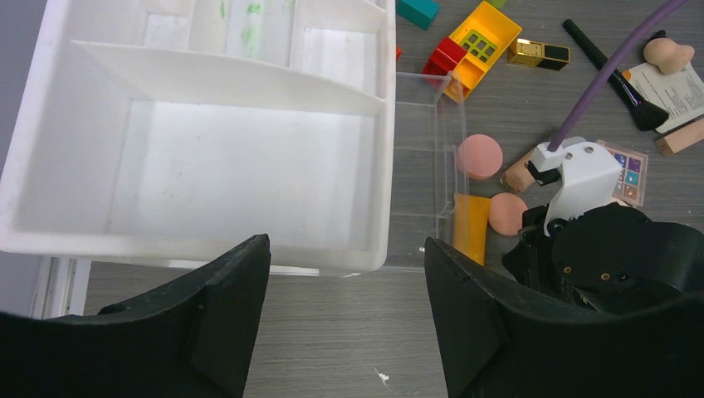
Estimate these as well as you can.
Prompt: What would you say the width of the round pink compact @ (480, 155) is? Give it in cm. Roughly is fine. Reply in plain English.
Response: Maybe 5 cm.

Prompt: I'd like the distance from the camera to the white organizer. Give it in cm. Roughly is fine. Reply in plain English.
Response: It's 22 cm away.

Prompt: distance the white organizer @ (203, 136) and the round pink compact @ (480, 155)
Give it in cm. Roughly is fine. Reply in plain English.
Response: Estimated: 33 cm.

